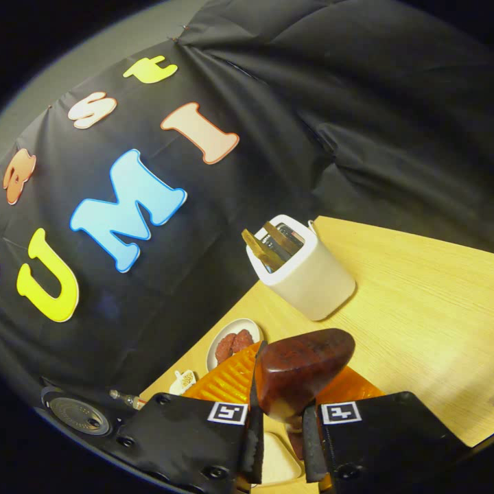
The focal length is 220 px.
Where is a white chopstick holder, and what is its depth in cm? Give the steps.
Location: (308, 274)
Opposite edges: (269, 287), (324, 244)
Apparent span = sqrt((324 - 269)**2 + (287 - 244)**2) = 70 px
True span ~ 11.3 cm
Depth = focal length * true span / apparent span = 220 * 11.3 / 70 = 35.5 cm
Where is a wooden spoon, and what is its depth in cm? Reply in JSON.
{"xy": [298, 370], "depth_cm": 6.3}
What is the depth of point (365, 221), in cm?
84.6
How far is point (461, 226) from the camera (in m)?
0.607
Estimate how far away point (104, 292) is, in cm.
60.9
